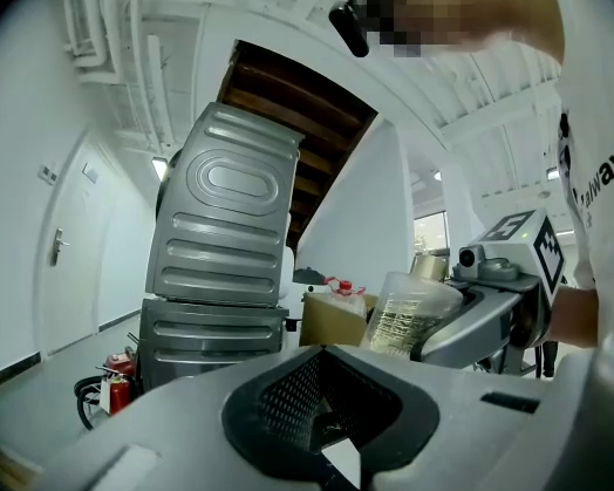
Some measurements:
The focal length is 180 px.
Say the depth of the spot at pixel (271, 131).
Approximately 76.6cm
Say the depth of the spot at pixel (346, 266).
Approximately 157.6cm
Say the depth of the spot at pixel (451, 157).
Approximately 145.6cm
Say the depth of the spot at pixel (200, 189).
Approximately 59.7cm
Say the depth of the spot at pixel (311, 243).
Approximately 228.7cm
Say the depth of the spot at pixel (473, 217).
Approximately 140.7cm
